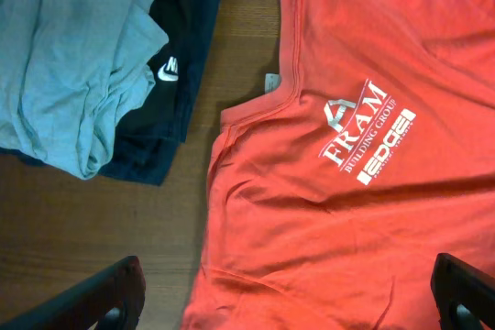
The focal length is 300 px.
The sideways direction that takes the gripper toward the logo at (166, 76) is left.
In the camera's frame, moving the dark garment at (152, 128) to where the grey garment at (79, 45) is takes 3.5 centimeters left, 6.2 centimeters up and 5.5 centimeters back.
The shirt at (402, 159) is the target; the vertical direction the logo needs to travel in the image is down.
